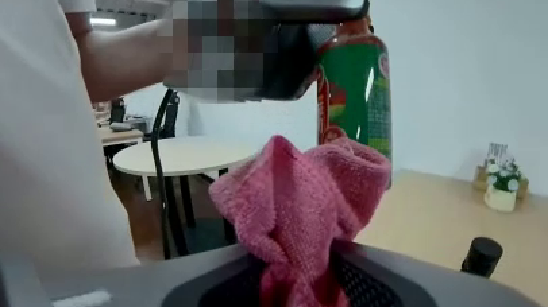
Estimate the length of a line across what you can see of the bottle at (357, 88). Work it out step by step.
True span ≈ 4.6 cm
Edge pixels: (318, 90), (389, 88)
Span in pixels = √((389 − 318)² + (90 − 88)²) = 71 px
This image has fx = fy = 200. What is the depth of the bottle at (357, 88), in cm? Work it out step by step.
Depth = focal length × true span ÷ span in pixels = 200 × 4.6 ÷ 71 = 13.0 cm
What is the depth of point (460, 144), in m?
0.81
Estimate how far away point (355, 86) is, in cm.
12.2
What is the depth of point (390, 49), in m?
0.95
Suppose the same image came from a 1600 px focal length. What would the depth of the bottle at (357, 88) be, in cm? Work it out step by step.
Depth = focal length × true span ÷ span in pixels = 1600 × 4.6 ÷ 71 = 103.7 cm
